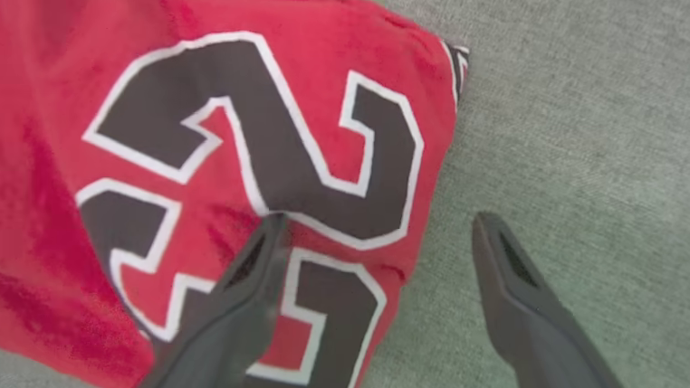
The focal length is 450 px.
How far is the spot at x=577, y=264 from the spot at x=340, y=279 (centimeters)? approx 7.7 cm
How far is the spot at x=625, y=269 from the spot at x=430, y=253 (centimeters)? approx 5.8 cm
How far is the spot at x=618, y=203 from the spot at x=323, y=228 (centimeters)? approx 9.3 cm
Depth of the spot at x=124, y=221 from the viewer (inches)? About 4.0 in.
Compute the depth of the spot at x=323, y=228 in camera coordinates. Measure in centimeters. About 10.1 cm from the camera.
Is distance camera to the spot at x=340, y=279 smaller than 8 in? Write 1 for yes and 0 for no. 1
